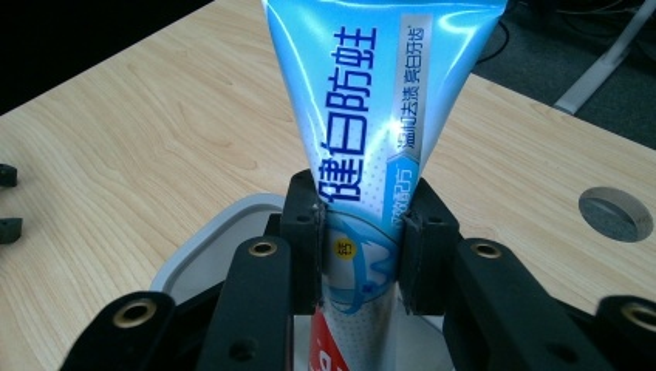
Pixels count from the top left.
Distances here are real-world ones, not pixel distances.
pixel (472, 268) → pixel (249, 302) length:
0.043m
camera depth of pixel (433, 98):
0.082m
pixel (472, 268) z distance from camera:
0.067m
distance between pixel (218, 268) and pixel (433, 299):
0.108m
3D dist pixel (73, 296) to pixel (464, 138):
0.353m
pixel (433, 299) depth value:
0.080m
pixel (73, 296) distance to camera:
0.257m
